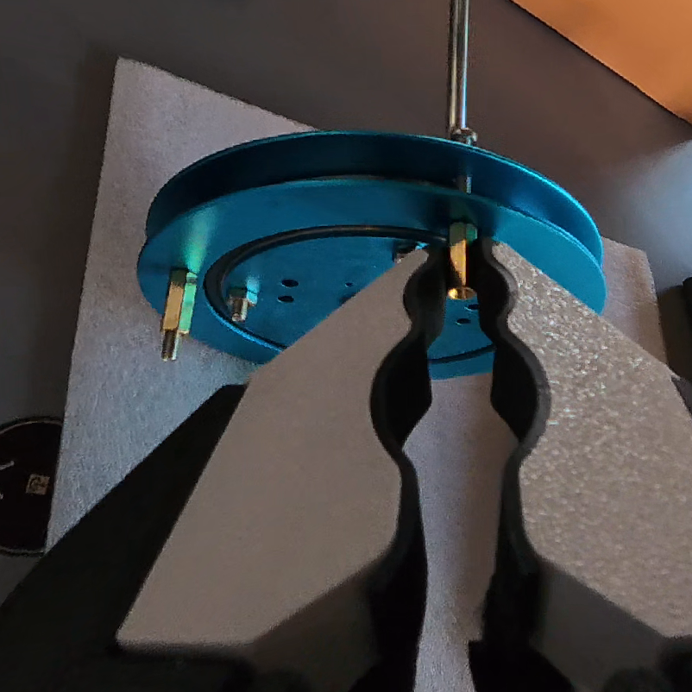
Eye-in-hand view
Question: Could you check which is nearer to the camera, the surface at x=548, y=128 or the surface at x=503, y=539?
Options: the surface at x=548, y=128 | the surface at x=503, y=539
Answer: the surface at x=503, y=539

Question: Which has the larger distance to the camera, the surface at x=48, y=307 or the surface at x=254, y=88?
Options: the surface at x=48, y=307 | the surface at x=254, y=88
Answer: the surface at x=254, y=88

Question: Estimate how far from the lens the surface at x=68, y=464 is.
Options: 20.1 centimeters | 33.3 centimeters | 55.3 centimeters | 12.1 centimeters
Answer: 20.1 centimeters

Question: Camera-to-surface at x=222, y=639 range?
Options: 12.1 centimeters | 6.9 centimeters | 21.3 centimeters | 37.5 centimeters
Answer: 6.9 centimeters

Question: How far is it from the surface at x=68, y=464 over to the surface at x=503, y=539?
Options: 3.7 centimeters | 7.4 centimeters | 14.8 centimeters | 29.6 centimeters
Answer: 14.8 centimeters

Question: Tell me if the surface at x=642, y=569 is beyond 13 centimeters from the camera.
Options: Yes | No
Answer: No

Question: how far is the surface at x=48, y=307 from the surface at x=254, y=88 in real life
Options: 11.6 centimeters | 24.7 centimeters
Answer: 11.6 centimeters

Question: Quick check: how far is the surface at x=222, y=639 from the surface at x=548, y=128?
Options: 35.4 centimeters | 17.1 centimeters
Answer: 35.4 centimeters

